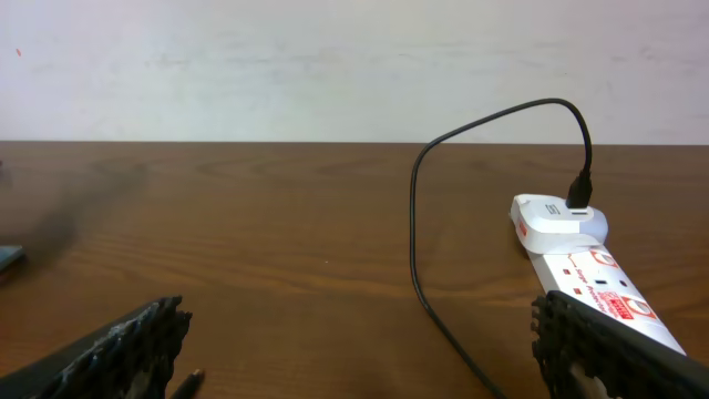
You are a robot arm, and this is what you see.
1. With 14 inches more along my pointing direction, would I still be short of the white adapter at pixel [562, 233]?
No.
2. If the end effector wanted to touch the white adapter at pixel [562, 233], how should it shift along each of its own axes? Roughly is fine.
The gripper should go 0.18 metres right, 0.08 metres down and 0.20 metres forward.
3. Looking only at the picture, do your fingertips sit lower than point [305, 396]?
No.
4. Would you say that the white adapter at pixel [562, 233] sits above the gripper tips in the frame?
Yes.
